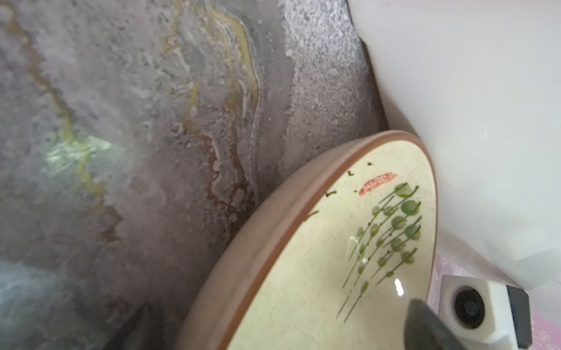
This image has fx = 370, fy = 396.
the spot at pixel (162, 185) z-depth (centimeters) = 10
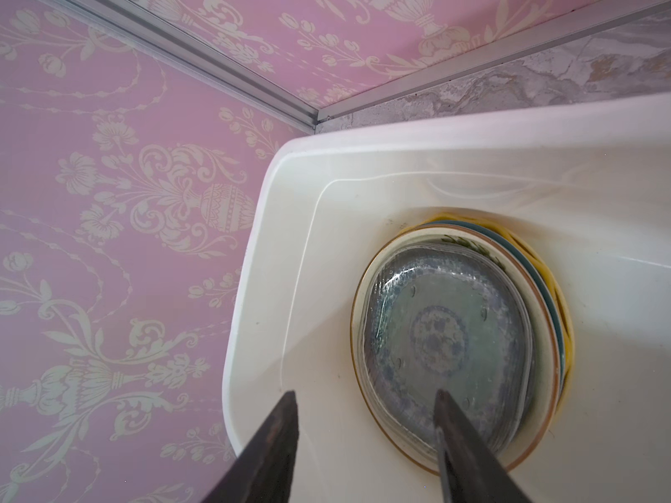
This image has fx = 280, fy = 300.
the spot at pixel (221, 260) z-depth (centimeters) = 54
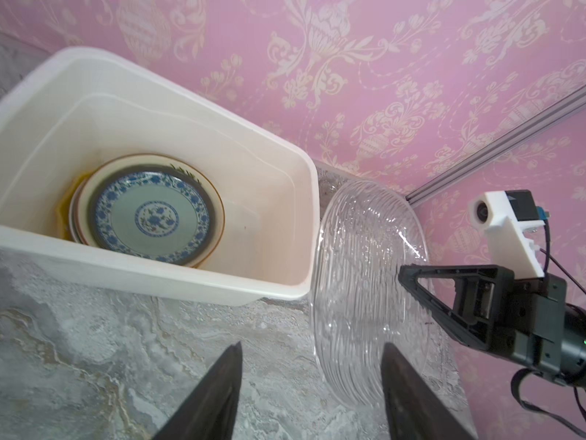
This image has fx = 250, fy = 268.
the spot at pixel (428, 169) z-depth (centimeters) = 79
